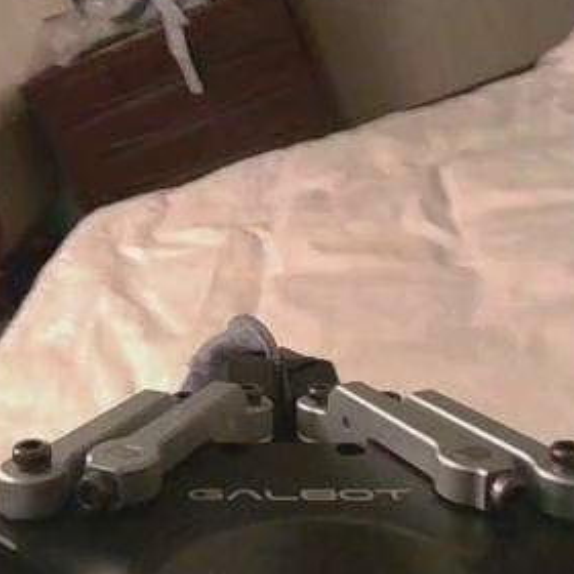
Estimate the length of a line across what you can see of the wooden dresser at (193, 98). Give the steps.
True span: about 113.2 cm
Opposite edges: (56, 153), (311, 51)
Apparent span = sqrt((311 - 56)^2 + (153 - 51)^2) = 275 px
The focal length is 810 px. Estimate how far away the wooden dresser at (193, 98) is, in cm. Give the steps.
Distance from the camera = focal length * true span / apparent span = 810 * 113.2 / 275 = 333.4 cm
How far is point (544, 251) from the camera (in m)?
0.90
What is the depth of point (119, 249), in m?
1.57
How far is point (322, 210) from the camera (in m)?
1.31
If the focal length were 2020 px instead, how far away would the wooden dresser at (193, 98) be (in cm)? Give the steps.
Distance from the camera = focal length * true span / apparent span = 2020 * 113.2 / 275 = 831.5 cm
